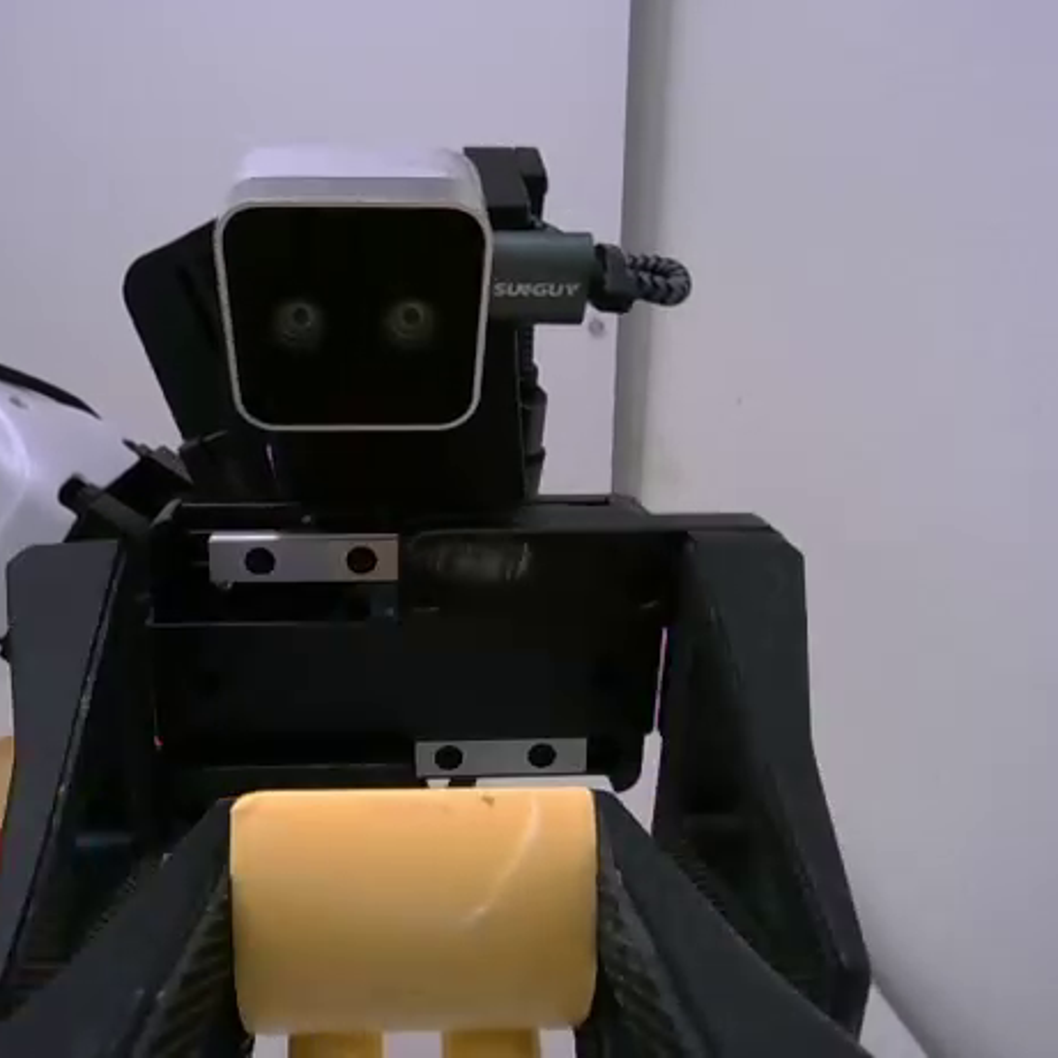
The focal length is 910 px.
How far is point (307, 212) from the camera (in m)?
0.130
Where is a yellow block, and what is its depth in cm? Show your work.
Position in the image: (394, 909)
Endpoints: (234, 914), (595, 907)
Apparent size = √((595 - 234)² + (914 - 907)²) = 361 px
Real size ≈ 3.1 cm
Distance = focal length × real size / apparent size = 910 × 3.1 / 361 = 7.8 cm
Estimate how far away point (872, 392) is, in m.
0.519
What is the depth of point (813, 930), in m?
0.104
